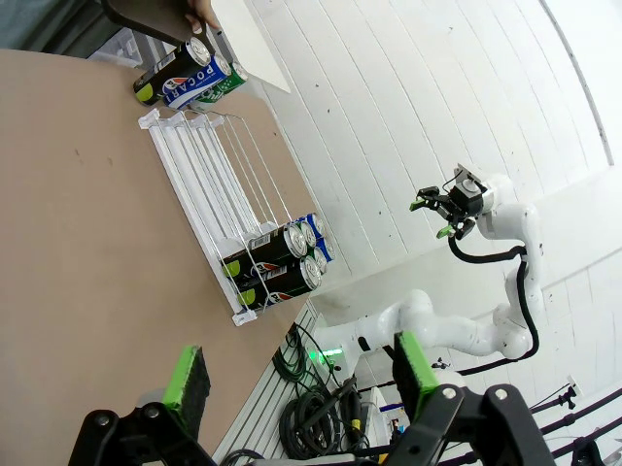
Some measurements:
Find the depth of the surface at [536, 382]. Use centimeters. 234.1 centimeters.
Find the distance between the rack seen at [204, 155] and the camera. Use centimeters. 64.7 centimeters.
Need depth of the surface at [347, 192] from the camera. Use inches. 83.1 inches.
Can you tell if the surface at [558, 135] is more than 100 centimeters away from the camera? Yes.
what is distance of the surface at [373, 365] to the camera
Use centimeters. 236.6 centimeters.
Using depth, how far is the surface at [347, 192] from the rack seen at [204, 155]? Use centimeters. 153.0 centimeters.
